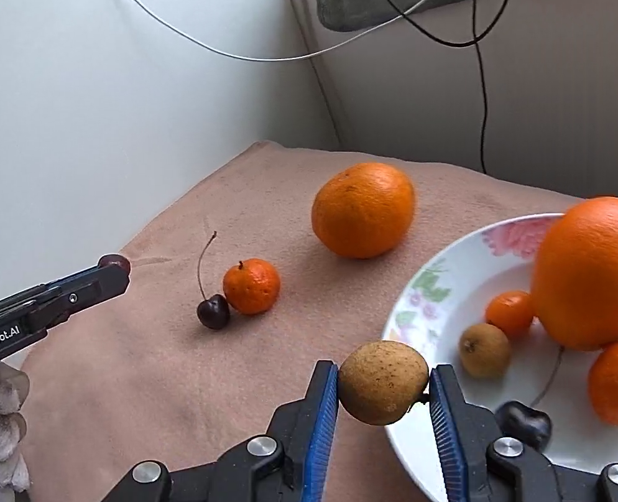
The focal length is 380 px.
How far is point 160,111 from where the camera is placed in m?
0.406

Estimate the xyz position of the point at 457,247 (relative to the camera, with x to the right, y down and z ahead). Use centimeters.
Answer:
(8.1, -0.3, 19.9)

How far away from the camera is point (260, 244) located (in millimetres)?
329

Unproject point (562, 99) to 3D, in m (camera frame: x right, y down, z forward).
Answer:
(0.244, -0.160, 0.301)

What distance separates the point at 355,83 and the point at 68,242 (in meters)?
0.418

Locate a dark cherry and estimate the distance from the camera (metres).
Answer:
[526, 423], 0.121 metres

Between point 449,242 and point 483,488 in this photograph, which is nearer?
point 483,488

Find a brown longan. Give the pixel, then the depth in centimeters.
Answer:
[383,381], 10.7 centimeters

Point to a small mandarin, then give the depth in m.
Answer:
[251,286], 0.254 m

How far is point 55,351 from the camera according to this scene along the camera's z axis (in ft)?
1.108

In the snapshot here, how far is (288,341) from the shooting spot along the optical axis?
0.776ft

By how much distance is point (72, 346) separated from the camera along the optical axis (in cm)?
33.0

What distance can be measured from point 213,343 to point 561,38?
0.402m

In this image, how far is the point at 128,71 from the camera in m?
0.362

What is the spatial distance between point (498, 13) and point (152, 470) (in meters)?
0.402

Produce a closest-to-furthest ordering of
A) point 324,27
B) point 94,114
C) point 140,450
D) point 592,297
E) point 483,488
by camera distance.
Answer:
point 483,488 → point 592,297 → point 140,450 → point 94,114 → point 324,27

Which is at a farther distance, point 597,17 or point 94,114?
point 94,114

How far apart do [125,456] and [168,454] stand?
0.041 metres

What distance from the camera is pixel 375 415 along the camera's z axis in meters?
0.107

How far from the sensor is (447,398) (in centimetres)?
9.2

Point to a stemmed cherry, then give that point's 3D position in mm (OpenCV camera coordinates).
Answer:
[212, 311], at (-69, 41, 265)
